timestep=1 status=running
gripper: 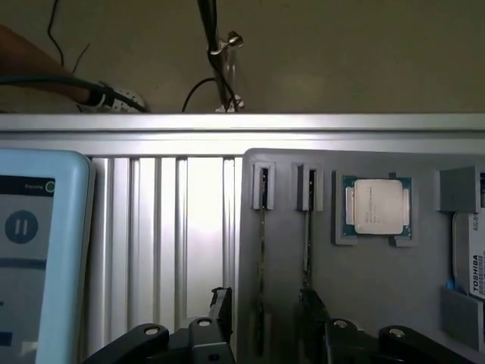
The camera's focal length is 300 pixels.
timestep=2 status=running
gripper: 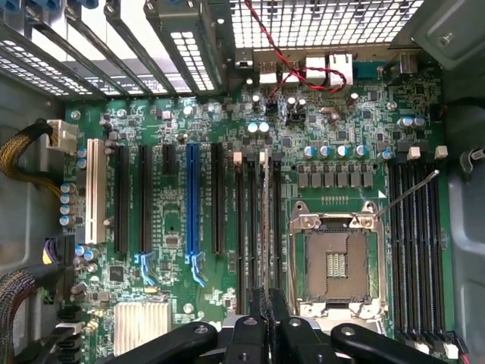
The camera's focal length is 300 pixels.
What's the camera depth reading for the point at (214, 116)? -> Close to 10.0 inches.
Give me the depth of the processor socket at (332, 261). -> Approximately 9.5 inches.
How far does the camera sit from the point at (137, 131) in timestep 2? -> 10.1 inches.
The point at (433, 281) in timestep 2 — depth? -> 9.1 inches, roughly.
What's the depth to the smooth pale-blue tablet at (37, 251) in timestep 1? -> I'd say 8.3 inches.
